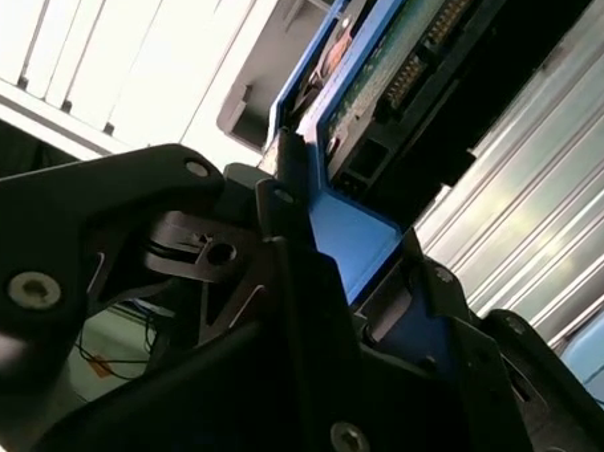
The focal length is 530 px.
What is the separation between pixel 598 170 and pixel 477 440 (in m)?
0.478

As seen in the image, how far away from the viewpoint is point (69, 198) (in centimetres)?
8.5

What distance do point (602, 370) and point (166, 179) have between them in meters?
0.592

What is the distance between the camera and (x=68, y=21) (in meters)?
0.420

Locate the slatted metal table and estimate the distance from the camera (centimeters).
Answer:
[75, 7], 41.3 centimeters

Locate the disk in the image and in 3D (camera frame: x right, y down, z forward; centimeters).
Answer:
(438, 15), at (3.0, -4.6, 11.5)

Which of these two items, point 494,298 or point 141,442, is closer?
point 141,442

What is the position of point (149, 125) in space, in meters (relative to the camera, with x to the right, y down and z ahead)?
(-0.135, -0.089, 0.464)

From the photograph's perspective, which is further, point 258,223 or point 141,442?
point 258,223

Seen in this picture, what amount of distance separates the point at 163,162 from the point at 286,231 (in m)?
0.028

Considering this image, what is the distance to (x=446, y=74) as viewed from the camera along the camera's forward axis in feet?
0.384

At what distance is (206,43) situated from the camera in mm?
427

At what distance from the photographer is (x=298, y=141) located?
0.158 metres

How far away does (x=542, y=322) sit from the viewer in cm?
57.2

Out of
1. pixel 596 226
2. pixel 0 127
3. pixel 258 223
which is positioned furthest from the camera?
pixel 0 127

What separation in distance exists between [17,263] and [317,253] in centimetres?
4.9

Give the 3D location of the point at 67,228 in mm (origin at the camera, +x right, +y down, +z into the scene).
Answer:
(-36, 0, 79)

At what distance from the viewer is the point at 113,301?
98 millimetres

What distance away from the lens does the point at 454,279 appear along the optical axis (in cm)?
12.9
